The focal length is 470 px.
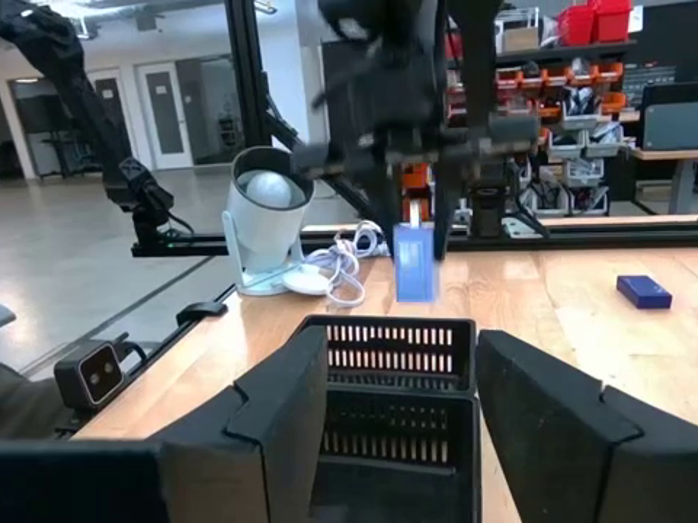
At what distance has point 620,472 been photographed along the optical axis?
5.6 cm

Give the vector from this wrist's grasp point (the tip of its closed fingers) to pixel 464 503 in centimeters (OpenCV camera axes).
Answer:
(5.7, 12.5, 16.8)

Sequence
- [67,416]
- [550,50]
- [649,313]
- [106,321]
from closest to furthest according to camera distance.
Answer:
[67,416] → [649,313] → [550,50] → [106,321]

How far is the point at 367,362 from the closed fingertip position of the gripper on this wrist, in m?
0.330

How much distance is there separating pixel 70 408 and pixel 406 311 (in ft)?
1.140

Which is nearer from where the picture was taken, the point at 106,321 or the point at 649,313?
the point at 649,313

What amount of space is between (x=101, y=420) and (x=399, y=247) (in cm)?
29.1

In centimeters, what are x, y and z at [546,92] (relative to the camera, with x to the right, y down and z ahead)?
(93.2, -80.1, 220.2)

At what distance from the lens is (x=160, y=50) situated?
491.2 centimetres

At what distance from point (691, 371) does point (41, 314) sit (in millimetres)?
3191

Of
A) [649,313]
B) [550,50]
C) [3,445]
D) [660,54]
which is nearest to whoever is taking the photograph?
[3,445]

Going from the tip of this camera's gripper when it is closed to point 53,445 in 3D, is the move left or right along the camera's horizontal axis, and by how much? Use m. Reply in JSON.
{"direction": "left", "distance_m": 0.034}

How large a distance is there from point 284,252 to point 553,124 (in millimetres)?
1965

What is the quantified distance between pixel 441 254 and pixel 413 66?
0.132 metres

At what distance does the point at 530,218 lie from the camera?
2.468 ft

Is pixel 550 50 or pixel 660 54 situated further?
pixel 660 54

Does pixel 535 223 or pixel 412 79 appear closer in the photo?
pixel 412 79

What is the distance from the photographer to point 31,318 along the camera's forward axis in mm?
2746

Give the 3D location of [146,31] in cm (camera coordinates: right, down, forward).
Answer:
(-209.8, -238.4, 486.2)

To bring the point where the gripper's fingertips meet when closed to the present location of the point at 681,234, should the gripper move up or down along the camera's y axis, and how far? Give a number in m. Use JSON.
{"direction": "up", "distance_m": 0.058}

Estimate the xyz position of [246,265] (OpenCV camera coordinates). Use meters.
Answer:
(-0.141, 0.005, 0.650)

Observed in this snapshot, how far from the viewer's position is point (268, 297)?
0.630 meters

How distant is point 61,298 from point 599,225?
3.190 m

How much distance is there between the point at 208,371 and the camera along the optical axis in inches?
18.10

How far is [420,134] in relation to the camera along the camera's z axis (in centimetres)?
32.2

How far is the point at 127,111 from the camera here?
202.48 inches

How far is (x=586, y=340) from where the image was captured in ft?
1.488
